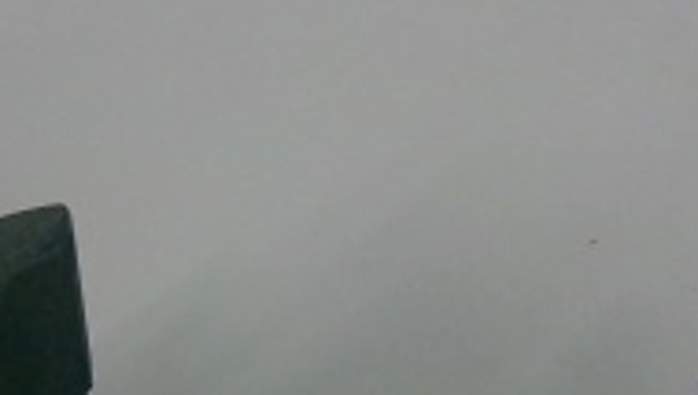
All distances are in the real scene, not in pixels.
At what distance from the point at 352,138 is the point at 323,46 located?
0.031 metres

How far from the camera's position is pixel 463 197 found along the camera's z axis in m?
0.160

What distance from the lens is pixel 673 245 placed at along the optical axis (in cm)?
14.9

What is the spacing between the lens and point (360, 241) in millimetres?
155

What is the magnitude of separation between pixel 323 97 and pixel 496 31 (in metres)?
0.044

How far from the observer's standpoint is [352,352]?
0.139 m

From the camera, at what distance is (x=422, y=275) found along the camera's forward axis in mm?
149

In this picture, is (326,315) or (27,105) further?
(27,105)

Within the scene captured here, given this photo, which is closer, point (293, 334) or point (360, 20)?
point (293, 334)

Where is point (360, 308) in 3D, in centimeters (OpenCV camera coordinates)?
(0.2, 2.0, 14.5)

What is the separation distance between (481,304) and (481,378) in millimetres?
15

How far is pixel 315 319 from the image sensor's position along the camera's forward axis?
5.69 inches

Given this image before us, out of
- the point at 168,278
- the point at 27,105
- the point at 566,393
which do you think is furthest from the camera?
the point at 27,105

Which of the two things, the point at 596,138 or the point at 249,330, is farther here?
the point at 596,138

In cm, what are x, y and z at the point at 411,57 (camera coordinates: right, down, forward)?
(1.4, -3.2, 18.9)

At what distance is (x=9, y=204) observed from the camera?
16.8 cm

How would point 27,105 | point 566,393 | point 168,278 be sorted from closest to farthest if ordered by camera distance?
1. point 566,393
2. point 168,278
3. point 27,105

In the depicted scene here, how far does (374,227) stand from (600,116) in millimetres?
55

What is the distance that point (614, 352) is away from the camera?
13.5 cm

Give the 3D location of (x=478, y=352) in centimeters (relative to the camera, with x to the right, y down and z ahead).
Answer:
(2.2, 2.7, 13.7)

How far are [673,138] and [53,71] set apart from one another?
0.463 feet

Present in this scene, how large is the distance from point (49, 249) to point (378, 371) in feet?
0.216

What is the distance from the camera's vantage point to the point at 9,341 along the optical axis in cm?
7.9
